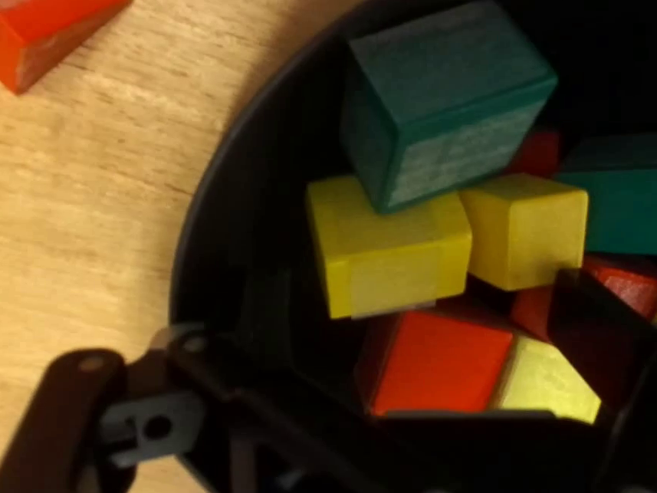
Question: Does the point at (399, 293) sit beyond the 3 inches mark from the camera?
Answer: Yes.

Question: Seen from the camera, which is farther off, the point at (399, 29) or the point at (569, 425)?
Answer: The point at (399, 29).

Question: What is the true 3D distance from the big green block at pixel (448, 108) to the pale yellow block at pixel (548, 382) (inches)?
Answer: Around 4 inches.

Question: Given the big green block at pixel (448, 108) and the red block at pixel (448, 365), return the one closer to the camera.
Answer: The big green block.

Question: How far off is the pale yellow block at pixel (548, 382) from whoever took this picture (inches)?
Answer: Around 7 inches.

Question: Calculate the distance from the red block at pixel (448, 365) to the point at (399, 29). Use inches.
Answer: Around 4 inches.

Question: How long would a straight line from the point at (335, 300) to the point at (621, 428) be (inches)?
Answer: Around 3 inches.

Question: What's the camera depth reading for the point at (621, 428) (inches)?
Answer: Around 3 inches.

